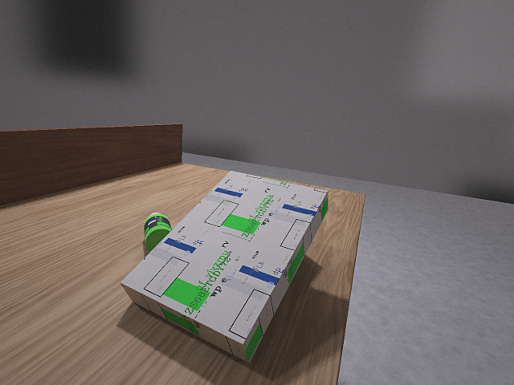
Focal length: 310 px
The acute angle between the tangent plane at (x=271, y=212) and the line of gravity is 65 deg.
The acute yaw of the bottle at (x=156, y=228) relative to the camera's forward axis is 23 deg.
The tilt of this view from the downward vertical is 74 deg.
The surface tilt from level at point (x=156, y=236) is 90 deg.
